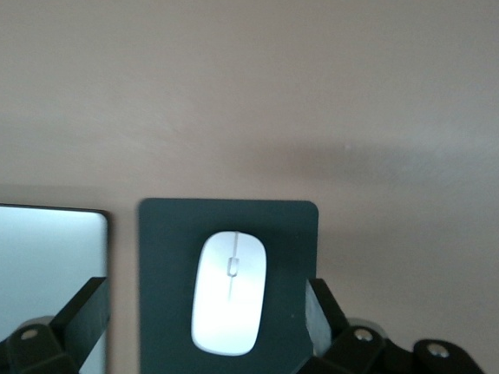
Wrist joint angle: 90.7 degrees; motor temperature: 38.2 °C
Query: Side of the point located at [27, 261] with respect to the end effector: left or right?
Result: left
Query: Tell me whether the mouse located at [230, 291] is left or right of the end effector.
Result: right
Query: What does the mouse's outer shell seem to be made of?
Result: White plastic
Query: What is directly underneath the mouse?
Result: The mouse is on a dark, rectangular mat with rounded corners.
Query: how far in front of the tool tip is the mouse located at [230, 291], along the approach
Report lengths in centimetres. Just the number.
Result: 11.5
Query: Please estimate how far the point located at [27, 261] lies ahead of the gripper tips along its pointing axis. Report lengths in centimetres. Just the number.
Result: 13.4
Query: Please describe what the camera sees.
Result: A white computer mouse sits on a dark mat on a plain, light brownish surface. To its left is part of a flat silvery object with rounded corners and a dark edge. Two black gripper fingers reach in from the bottom of the view.
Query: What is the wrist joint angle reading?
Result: The wrist joint angle is 90.7 degrees.
